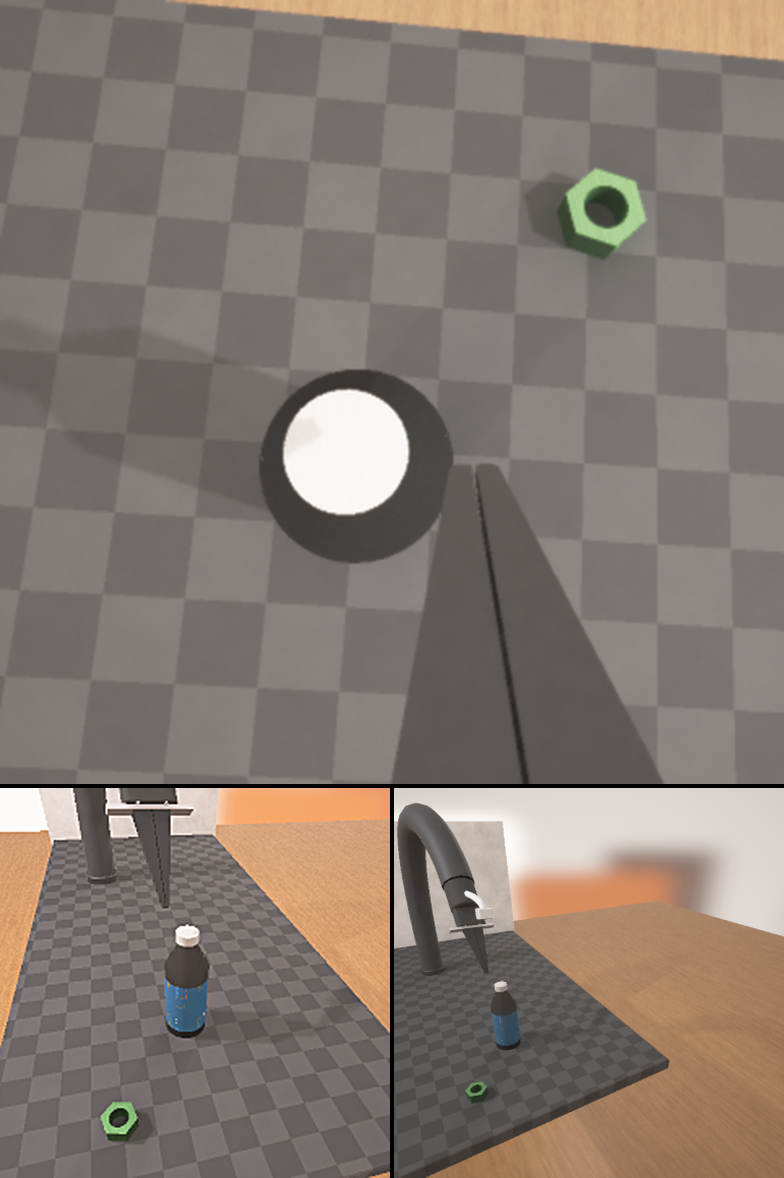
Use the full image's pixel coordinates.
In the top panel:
1. Is it the case that the bottle at 356,466 is closer to the camera than the nut at 613,200?
yes
2. Is it the case that the surface at 54,566 is closer to the camera than the surface at 340,506?
no
3. What distance separates the nut at 613,200 from the bottle at 356,466? Use mm.
approximately 260 millimeters
4. Say the depth of the surface at 512,278. Use mm.
approximately 347 millimeters
